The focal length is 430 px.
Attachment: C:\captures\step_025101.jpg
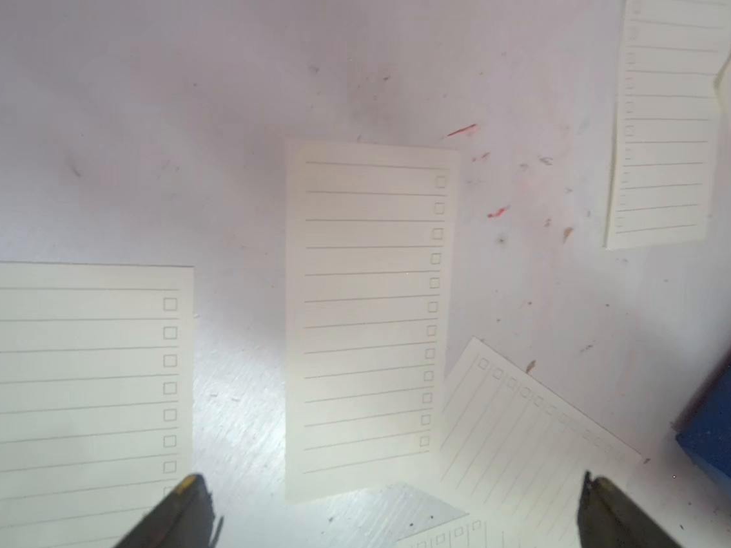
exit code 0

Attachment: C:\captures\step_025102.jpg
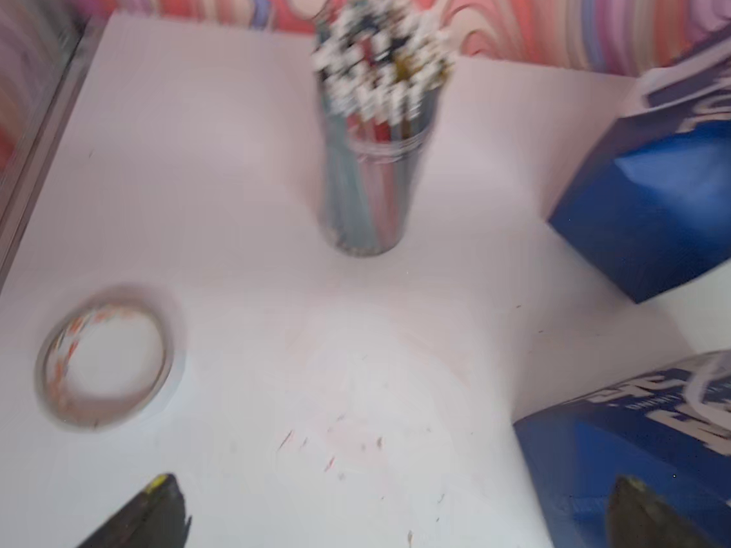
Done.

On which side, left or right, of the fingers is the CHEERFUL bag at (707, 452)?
right
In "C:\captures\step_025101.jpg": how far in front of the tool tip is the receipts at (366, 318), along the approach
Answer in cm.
8.7 centimetres
